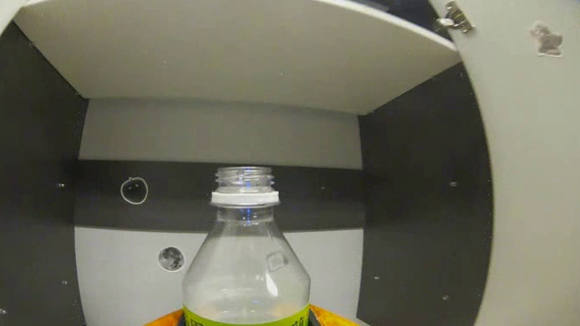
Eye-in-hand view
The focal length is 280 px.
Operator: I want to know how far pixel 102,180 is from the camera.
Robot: 30.6 centimetres
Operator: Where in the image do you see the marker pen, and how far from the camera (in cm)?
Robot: Not found
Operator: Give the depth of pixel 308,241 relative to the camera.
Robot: 39.0 centimetres
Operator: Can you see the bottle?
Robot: Yes
